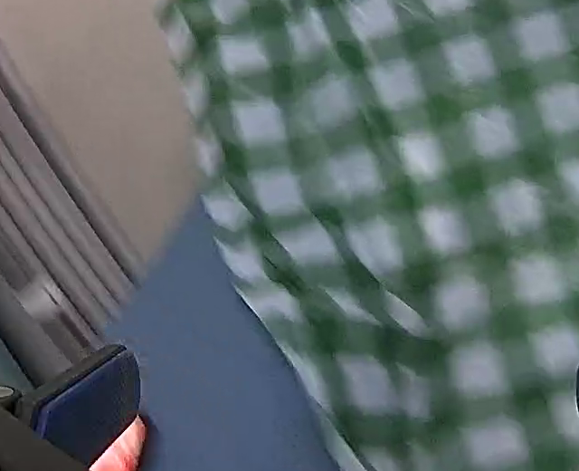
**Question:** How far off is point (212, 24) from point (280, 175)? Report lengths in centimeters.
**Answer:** Roughly 14.4cm

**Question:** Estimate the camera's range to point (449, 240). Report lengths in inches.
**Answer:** Roughly 19.0in

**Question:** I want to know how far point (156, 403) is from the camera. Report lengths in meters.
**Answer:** Roughly 0.344m

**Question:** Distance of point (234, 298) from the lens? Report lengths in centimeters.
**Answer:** Roughly 40.8cm

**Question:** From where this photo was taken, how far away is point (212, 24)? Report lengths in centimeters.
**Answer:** Roughly 52.8cm

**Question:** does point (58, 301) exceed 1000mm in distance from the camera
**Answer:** No

